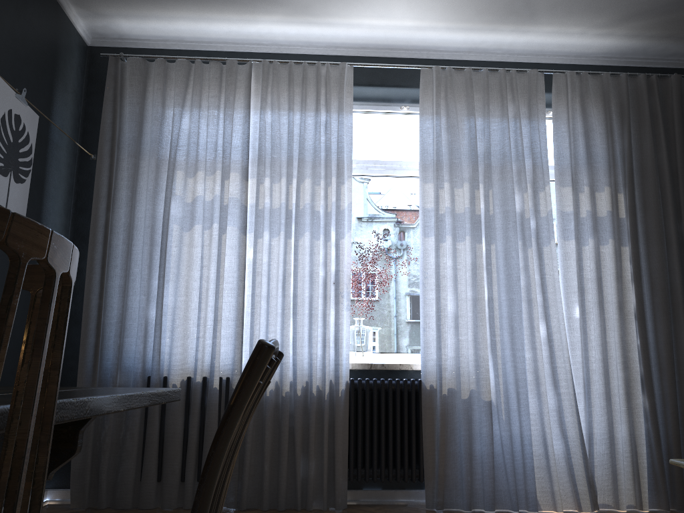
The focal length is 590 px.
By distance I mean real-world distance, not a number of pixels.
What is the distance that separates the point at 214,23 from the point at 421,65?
1.37 meters

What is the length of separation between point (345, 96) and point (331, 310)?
1.40 m

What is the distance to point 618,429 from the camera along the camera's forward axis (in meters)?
3.52

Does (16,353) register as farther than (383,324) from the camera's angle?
No

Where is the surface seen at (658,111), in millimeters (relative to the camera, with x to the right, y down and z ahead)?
(2094, -1020, 3922)

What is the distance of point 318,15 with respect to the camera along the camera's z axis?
3.75m

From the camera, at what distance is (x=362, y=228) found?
412cm

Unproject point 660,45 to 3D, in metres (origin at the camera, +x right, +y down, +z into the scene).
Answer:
(2.17, -1.50, 4.04)

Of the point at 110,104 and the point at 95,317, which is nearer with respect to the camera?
the point at 95,317

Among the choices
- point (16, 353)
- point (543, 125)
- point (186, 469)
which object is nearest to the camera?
point (16, 353)

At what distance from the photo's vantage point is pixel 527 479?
3422 mm

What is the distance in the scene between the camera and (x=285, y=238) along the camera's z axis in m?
3.64

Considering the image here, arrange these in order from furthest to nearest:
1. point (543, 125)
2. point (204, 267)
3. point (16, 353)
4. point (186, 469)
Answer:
point (543, 125)
point (204, 267)
point (186, 469)
point (16, 353)

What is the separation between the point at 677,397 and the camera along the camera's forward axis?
3610mm

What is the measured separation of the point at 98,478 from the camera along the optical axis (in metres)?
3.40

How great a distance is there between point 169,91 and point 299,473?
2.53 metres

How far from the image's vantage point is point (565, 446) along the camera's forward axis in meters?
3.46

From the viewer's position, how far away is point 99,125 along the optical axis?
3935 millimetres

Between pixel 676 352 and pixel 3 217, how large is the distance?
4.07m

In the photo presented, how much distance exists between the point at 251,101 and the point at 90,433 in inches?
88.5

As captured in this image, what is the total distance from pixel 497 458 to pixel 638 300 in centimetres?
132

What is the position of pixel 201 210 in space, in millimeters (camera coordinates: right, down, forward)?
(-884, -347, 3725)

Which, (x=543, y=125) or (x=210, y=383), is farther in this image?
(x=543, y=125)
